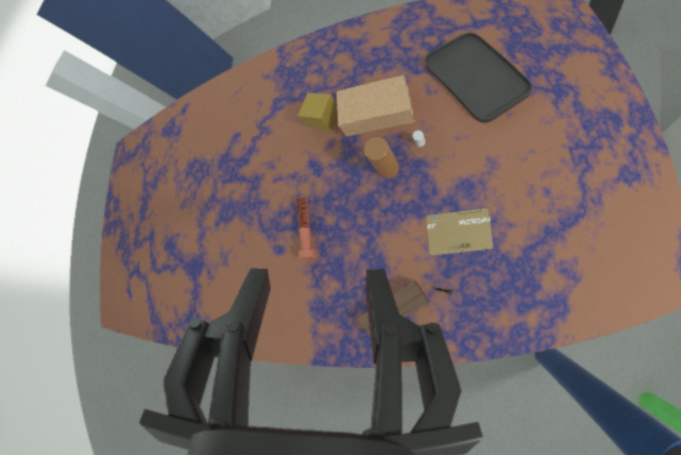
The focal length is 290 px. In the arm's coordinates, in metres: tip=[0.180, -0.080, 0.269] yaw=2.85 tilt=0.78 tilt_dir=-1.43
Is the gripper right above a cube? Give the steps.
Cube: pixel (319, 112)
Spot straight below the gripper: (408, 280)
Error right in the image: about -0.116 m
Error up in the image: about 0.253 m
Image right, in the arm's axes = (cos(yaw), sin(yaw)) = (cos(2.85), sin(2.85)) = (-0.958, 0.287)
Image up, in the arm's axes = (-sin(yaw), cos(yaw)) = (-0.287, -0.958)
Move = error right * image right + error up * image up = -0.116 * (-0.958, 0.287) + 0.253 * (-0.287, -0.958) = (0.039, -0.276) m
Target = tip + move = (0.180, -0.080) + (0.039, -0.276) = (0.219, -0.356) m
Distance to move = sqrt(0.039^2 + (-0.276)^2) = 0.279 m
Lined up (within 0.02 m)? 0.279 >= 0.02, so no
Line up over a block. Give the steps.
Block: pixel (404, 303)
Spot straight below the gripper: (408, 280)
Error right in the image: about -0.002 m
Error up in the image: about -0.030 m
Image right, in the arm's axes = (cos(yaw), sin(yaw)) = (cos(2.85), sin(2.85)) = (-0.958, 0.287)
Image up, in the arm's axes = (-sin(yaw), cos(yaw)) = (-0.287, -0.958)
Move = error right * image right + error up * image up = -0.002 * (-0.958, 0.287) + (-0.030) * (-0.287, -0.958) = (0.011, 0.028) m
Target = tip + move = (0.180, -0.080) + (0.011, 0.028) = (0.191, -0.052) m
Distance to move = sqrt(0.011^2 + 0.028^2) = 0.030 m
Already lined up (within 0.02 m)? 0.030 >= 0.02, so no
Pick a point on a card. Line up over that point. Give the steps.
Card: pixel (459, 232)
Spot straight below the gripper: (408, 280)
Error right in the image: about 0.072 m
Error up in the image: about 0.060 m
Image right, in the arm's axes = (cos(yaw), sin(yaw)) = (cos(2.85), sin(2.85)) = (-0.958, 0.287)
Image up, in the arm's axes = (-sin(yaw), cos(yaw)) = (-0.287, -0.958)
Move = error right * image right + error up * image up = 0.072 * (-0.958, 0.287) + 0.060 * (-0.287, -0.958) = (-0.086, -0.037) m
Target = tip + move = (0.180, -0.080) + (-0.086, -0.037) = (0.094, -0.117) m
Distance to move = sqrt((-0.086)^2 + (-0.037)^2) = 0.094 m
Already lined up (within 0.02 m)? 0.094 >= 0.02, so no
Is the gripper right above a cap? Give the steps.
Cap: pixel (419, 139)
Spot straight below the gripper: (408, 280)
Error right in the image: about 0.029 m
Error up in the image: about 0.191 m
Image right, in the arm's axes = (cos(yaw), sin(yaw)) = (cos(2.85), sin(2.85)) = (-0.958, 0.287)
Image up, in the arm's axes = (-sin(yaw), cos(yaw)) = (-0.287, -0.958)
Move = error right * image right + error up * image up = 0.029 * (-0.958, 0.287) + 0.191 * (-0.287, -0.958) = (-0.083, -0.175) m
Target = tip + move = (0.180, -0.080) + (-0.083, -0.175) = (0.097, -0.255) m
Distance to move = sqrt((-0.083)^2 + (-0.175)^2) = 0.194 m
Lined up (within 0.02 m)? 0.194 >= 0.02, so no
